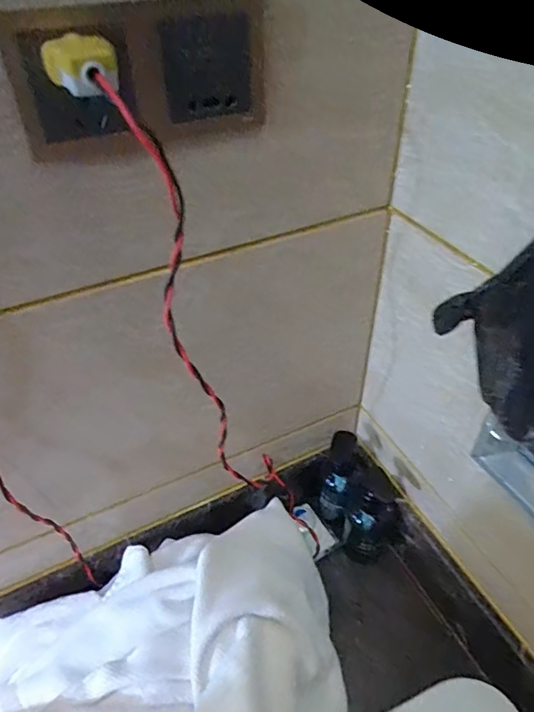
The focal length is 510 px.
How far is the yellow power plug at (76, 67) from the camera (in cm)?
29.4
